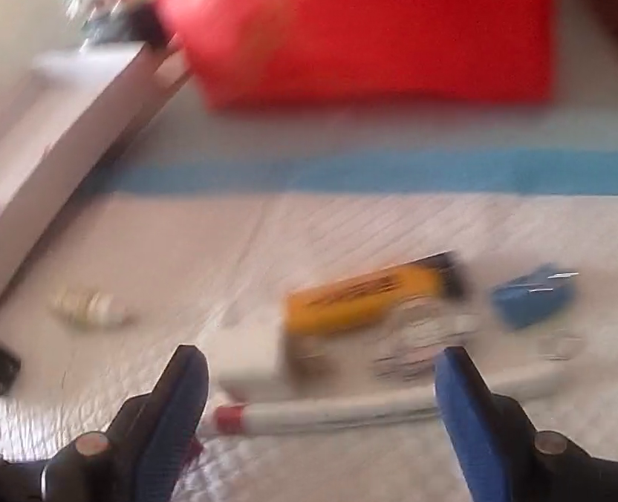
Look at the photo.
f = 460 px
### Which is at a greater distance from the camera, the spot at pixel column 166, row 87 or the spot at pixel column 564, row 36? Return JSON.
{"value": "spot at pixel column 166, row 87"}

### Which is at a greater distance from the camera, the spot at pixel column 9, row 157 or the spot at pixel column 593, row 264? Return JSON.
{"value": "spot at pixel column 9, row 157"}

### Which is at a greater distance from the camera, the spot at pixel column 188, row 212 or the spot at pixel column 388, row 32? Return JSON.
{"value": "spot at pixel column 188, row 212"}

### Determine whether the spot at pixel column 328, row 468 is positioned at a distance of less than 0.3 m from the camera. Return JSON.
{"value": true}

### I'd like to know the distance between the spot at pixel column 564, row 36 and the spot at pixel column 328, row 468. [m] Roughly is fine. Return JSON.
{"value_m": 0.36}

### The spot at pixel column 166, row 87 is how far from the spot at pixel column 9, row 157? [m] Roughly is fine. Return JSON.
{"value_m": 0.18}

